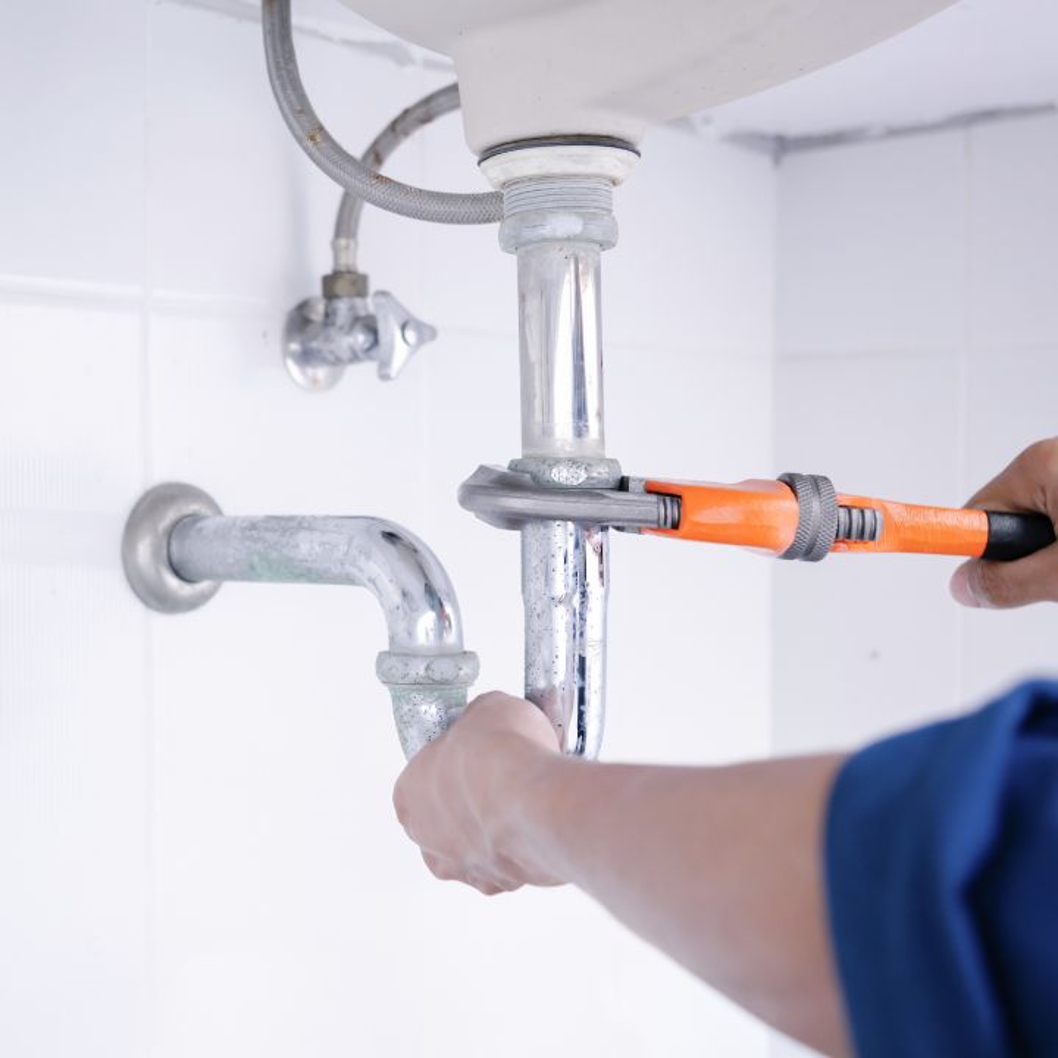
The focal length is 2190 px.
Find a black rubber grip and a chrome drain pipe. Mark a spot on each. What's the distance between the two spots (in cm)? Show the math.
Black rubber grip: at (1017, 535), depth ≈ 85.9 cm
Chrome drain pipe: at (562, 418), depth ≈ 79.6 cm
Offset across the image ≈ 18.5 cm
Depth offset = 85.9 - 79.6 = 6.3 cm
Straight-line distance = √(offset across the image² + depth offset²) = √(18.5² + 6.3²) = 19.5 cm
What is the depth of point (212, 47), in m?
0.909
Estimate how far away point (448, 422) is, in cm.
102.8
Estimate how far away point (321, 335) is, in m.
0.931
